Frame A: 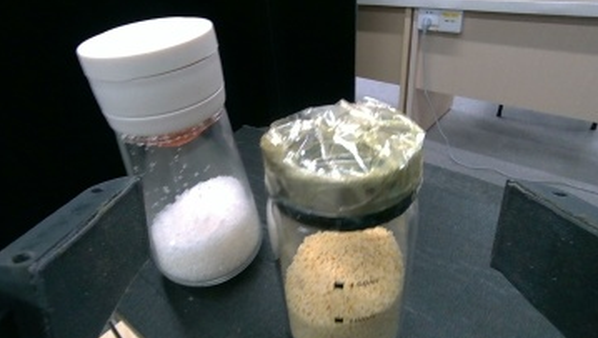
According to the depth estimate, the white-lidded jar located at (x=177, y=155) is 0.160m from the camera.
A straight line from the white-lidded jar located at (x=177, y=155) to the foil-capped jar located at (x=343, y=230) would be 0.085m long.
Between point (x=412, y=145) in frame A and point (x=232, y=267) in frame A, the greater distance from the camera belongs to point (x=232, y=267) in frame A.
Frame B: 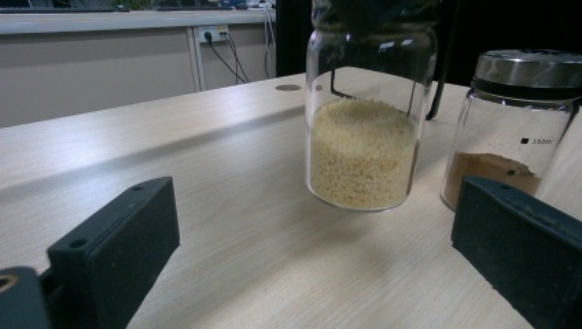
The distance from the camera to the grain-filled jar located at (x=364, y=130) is 0.152m.
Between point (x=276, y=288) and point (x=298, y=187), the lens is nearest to point (x=276, y=288).
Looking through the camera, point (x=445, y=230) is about 0.200m away.
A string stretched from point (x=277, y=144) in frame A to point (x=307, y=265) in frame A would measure 0.048m.
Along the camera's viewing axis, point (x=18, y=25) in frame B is 1.132m out.
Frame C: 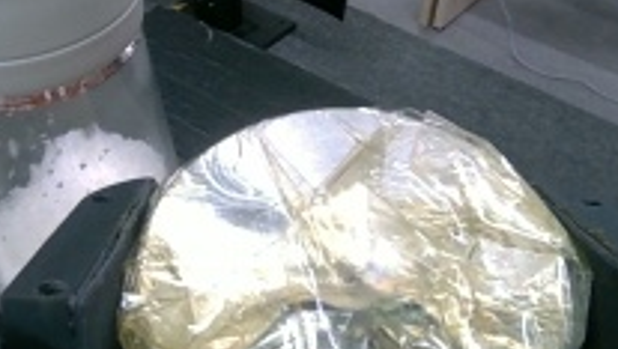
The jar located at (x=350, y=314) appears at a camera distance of 0.074m.
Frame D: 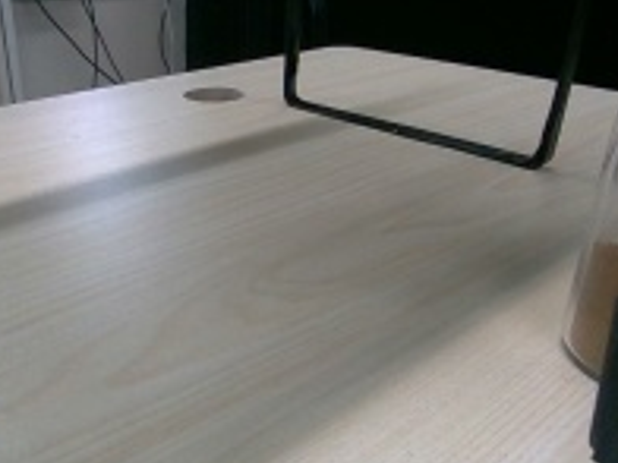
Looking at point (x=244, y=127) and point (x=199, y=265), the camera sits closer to point (x=199, y=265).
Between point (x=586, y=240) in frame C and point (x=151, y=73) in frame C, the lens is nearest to point (x=586, y=240) in frame C.
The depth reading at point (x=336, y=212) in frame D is 0.344m.
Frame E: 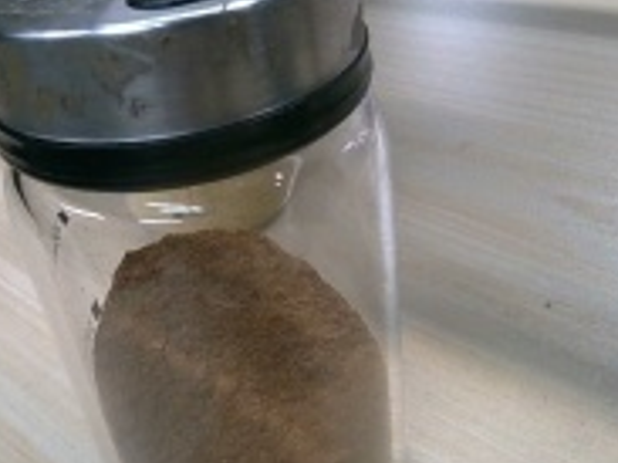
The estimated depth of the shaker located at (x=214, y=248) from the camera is 0.095m.
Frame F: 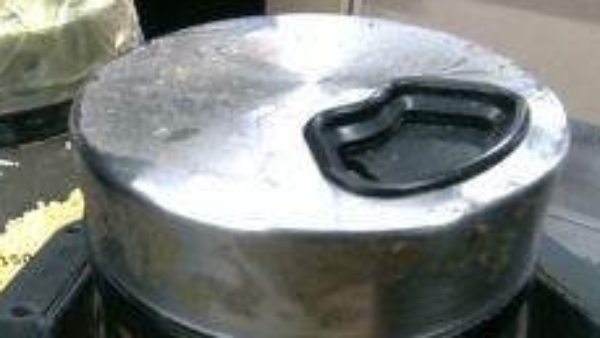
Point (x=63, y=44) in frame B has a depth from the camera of 1.246m.
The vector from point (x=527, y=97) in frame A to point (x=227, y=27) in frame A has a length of 1.135m.
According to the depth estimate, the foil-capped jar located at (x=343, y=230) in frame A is 0.118m from the camera.
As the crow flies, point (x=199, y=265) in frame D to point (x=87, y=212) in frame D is 0.082m.
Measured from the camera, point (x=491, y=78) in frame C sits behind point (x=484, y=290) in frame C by 1.605m.
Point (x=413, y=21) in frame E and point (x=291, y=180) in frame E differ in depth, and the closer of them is point (x=291, y=180) in frame E.
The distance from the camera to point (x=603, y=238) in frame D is 0.224m.
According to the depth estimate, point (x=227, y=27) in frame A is 1.168m from the camera.
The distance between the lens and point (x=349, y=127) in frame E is 0.099m.
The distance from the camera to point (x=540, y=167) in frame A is 1.640m.
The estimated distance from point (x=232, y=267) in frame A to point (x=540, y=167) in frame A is 1.814m.
